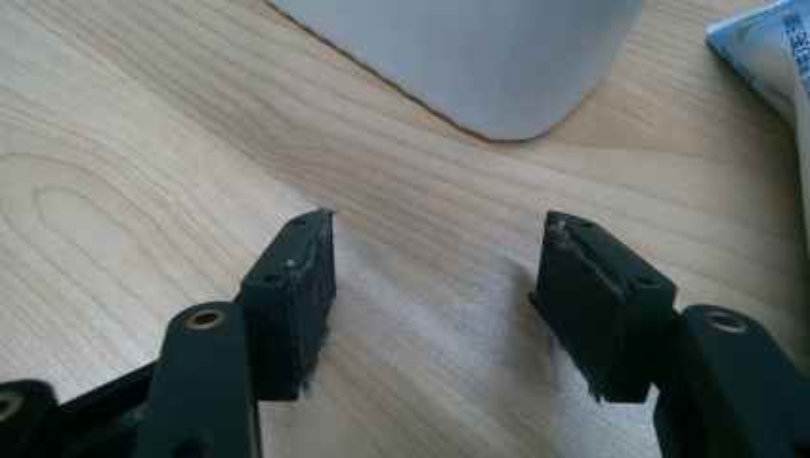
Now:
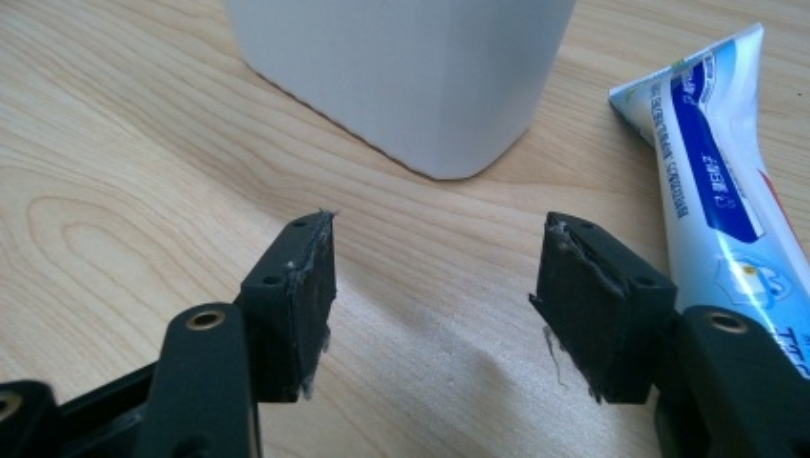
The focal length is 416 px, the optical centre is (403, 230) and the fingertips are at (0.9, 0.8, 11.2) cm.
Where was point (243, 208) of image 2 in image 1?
[250, 173]
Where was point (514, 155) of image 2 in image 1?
[588, 110]
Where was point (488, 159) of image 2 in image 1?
[554, 118]
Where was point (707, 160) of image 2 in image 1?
out of view
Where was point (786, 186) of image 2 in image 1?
out of view
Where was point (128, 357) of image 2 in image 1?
[110, 361]
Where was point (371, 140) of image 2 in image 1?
[408, 88]
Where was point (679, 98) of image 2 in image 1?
out of view
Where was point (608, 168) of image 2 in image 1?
[707, 129]
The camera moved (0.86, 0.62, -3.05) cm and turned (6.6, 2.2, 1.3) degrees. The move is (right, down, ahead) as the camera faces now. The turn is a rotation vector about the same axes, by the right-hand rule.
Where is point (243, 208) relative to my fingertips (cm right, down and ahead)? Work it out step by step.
Match in image 1: (250, 173)
Lens distortion: small
With the camera's turn undone = (250, 173) rotated by (-6.6, -2.2, -1.3) degrees = (232, 224)
Shift in y = 224 - 208 = 16 px
Pixels from centre = 224 - 230 = -6 px
Depth = (focal length · move down - pixels from centre · move ahead) / shift = (416 · 0.62 - (-6) · (-3.05)) / 16 = (257.92 - 18.3) / 16 = 239.62 / 16 = 15.0 cm
Right of the camera = (x - centre x) · depth / focal length = (243 - 403) · 15.0 / 416 = -5.8 cm
Down from the camera = (y - centre y) · depth / focal length = (208 - 230) · 15.0 / 416 = -0.8 cm
From the fingertips = (right, down, depth) - fingertips = (-5.8, -0.8, 15.0) - (0.9, 0.8, 11.2) = (-6.7, -1.6, 3.8) cm
Between the fingers? no
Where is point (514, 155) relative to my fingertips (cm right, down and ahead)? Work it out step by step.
Match in image 1: (588, 110)
Lens distortion: small
With the camera's turn undone = (588, 110) rotated by (-6.6, -2.2, -1.3) degrees = (563, 158)
Shift in x = 563 - 514 = 49 px
Pixels from centre = 563 - 403 = 160 px
Depth = (focal length · move right - pixels from centre · move ahead) / shift = (416 · 0.86 - 160 · (-3.05)) / 49 = (357.76 - (-488)) / 49 = 845.76 / 49 = 17.3 cm
Right of the camera = (x - centre x) · depth / focal length = (514 - 403) · 17.3 / 416 = 4.6 cm
Down from the camera = (y - centre y) · depth / focal length = (155 - 230) · 17.3 / 416 = -3.1 cm
From the fingertips = (right, down, depth) - fingertips = (4.6, -3.1, 17.3) - (0.9, 0.8, 11.2) = (3.7, -3.9, 6.1) cm
Between the fingers? no
